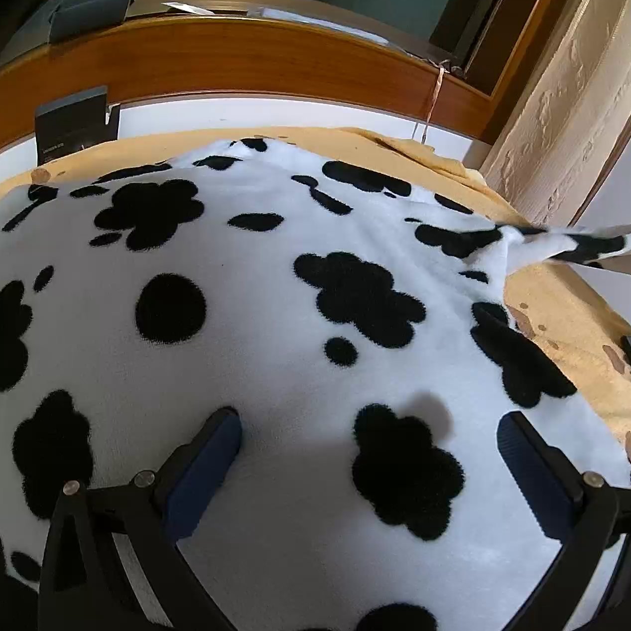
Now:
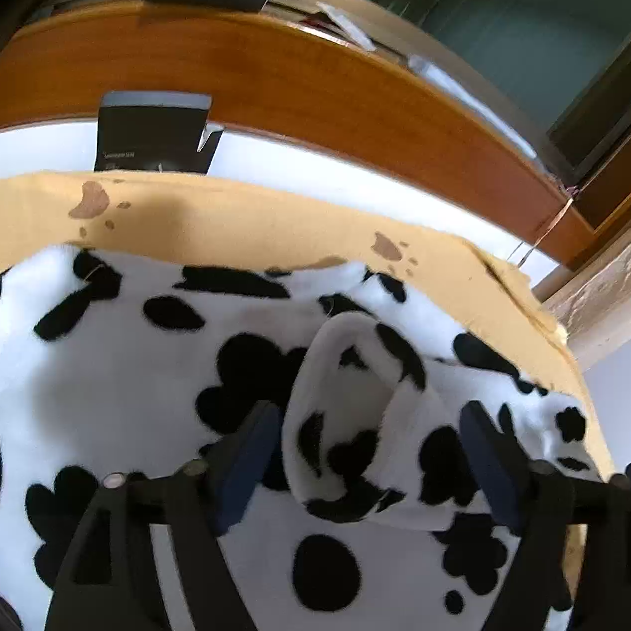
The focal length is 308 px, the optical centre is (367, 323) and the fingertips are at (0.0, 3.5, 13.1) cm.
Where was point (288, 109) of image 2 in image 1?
[162, 74]
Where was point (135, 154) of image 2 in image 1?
[63, 143]
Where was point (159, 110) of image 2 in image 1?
[73, 106]
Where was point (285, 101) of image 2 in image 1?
[159, 69]
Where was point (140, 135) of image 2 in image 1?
[64, 128]
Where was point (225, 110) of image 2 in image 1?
[119, 91]
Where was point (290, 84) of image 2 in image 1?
[158, 57]
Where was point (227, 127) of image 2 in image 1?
[123, 103]
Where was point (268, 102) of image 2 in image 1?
[147, 74]
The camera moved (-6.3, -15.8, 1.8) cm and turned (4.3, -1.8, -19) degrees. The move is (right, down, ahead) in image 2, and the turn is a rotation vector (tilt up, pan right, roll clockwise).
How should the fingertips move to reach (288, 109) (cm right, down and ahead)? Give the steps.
Match in image 1: (162, 74)
Lens distortion: too large to triangulate
Depth ≈ 22.9 cm
Right of the camera ≈ -7.4 cm
Down from the camera ≈ -19.9 cm
From the fingertips = (right, down, depth) - fingertips = (-7.4, -19.9, 22.9) - (0.0, 3.5, 13.1) = (-7.4, -23.4, 9.8) cm
Would the fingertips close on that exact spot? no
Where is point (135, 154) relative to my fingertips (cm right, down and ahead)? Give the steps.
Match in image 1: (63, 143)
Lens distortion: too large to triangulate
Depth ≈ 17.2 cm
Right of the camera ≈ -19.5 cm
Down from the camera ≈ -14.2 cm
From the fingertips = (right, down, depth) - fingertips = (-19.5, -14.2, 17.2) - (0.0, 3.5, 13.1) = (-19.5, -17.7, 4.1) cm
Would the fingertips close on that exact spot? no
